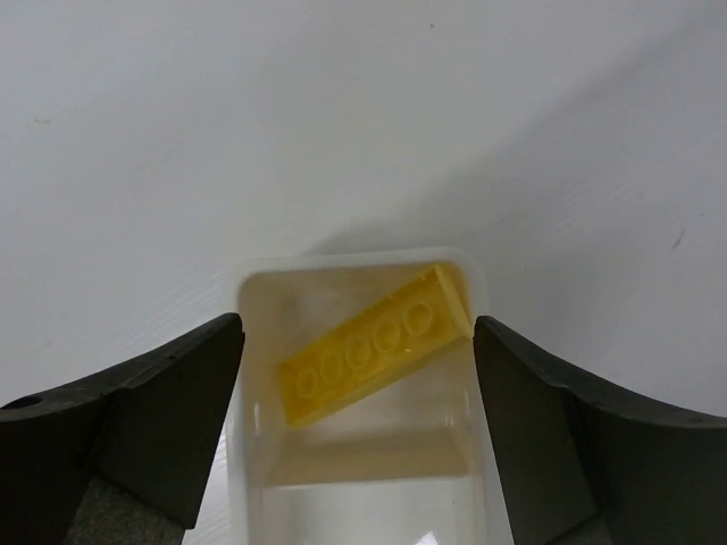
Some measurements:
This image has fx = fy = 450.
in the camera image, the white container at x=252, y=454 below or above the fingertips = Below.
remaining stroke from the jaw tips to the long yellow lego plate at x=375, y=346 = 0.8 cm.
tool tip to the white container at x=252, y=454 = 7.0 cm.
